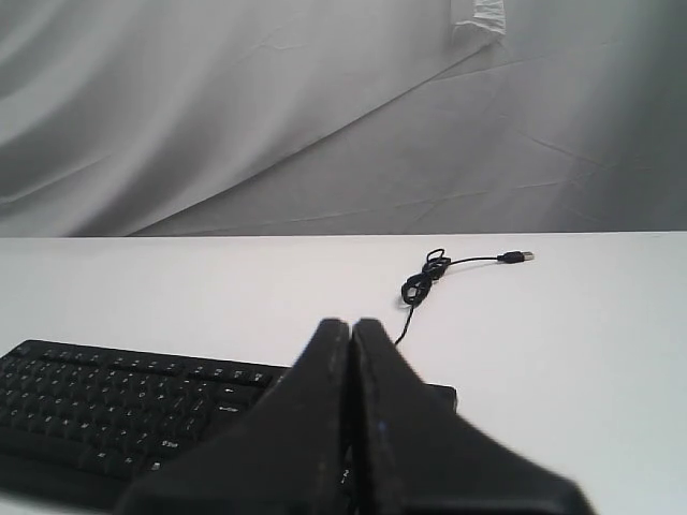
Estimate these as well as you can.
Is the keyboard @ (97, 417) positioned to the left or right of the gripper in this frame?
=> left
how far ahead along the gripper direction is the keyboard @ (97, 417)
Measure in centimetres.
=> ~24.1 centimetres
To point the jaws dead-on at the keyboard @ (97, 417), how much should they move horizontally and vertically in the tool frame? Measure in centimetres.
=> left by 19.0 centimetres and down by 20.3 centimetres
